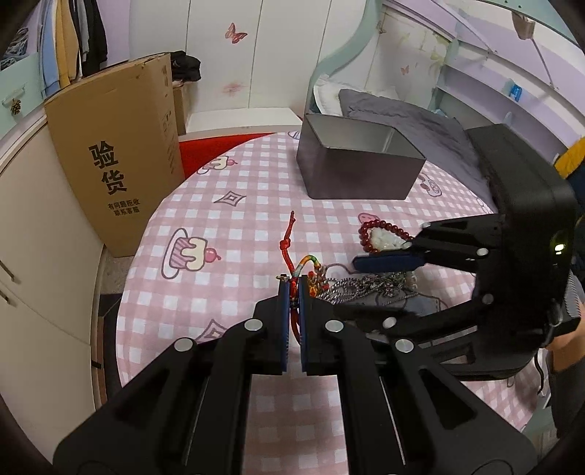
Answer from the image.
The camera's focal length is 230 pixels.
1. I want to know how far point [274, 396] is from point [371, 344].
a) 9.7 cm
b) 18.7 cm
a
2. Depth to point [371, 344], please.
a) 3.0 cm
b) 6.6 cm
b
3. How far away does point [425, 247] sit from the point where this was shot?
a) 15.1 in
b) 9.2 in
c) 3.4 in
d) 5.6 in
d
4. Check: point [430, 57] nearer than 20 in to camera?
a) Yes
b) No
b
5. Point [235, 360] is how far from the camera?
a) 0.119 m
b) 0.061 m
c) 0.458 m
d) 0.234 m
b
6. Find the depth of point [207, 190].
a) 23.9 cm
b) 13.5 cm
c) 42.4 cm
a
